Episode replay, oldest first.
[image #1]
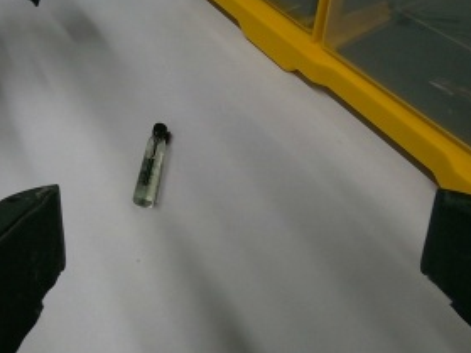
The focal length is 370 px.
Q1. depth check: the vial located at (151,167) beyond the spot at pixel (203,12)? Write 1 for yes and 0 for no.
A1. 0

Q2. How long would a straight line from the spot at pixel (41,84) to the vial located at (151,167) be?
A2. 11.8 centimeters or so.

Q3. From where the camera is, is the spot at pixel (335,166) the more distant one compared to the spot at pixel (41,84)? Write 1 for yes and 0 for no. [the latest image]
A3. 0

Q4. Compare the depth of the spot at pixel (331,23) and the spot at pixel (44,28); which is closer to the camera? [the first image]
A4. The nearer one is the spot at pixel (331,23).

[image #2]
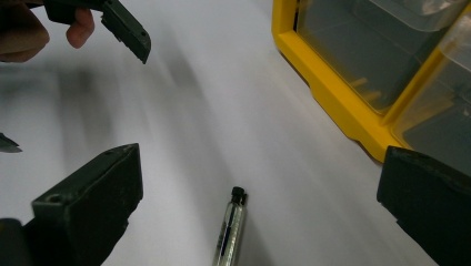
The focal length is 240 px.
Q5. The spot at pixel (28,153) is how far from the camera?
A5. That's 20.1 centimeters.

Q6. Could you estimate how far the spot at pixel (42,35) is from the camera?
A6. About 19.3 centimeters from the camera.

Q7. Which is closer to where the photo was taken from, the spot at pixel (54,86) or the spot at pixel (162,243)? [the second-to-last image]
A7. Going with the spot at pixel (162,243).

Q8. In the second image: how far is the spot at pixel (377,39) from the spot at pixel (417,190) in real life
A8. Somewhere around 10.7 centimeters.

